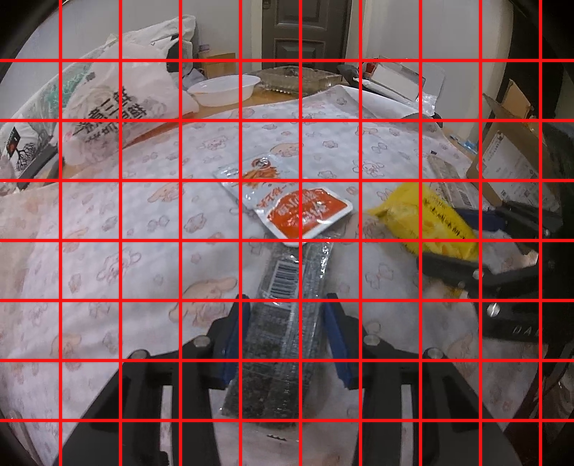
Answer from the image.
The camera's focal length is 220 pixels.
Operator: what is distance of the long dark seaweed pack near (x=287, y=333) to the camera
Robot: 118 mm
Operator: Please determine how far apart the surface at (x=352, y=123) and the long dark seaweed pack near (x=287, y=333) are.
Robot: 310 mm
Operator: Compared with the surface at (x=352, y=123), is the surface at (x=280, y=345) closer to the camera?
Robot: yep
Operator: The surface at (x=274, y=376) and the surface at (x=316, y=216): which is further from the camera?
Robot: the surface at (x=316, y=216)
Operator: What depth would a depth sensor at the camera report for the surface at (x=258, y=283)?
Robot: 137 mm
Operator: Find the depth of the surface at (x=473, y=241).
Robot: 134 mm
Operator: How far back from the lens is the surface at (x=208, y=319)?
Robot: 121 mm
